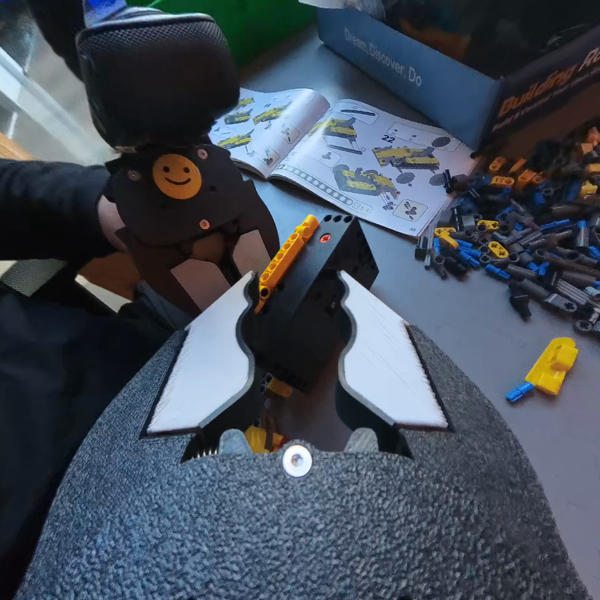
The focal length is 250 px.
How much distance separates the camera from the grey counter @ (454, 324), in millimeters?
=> Depth: 177 mm.
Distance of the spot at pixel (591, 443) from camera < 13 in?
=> Yes.
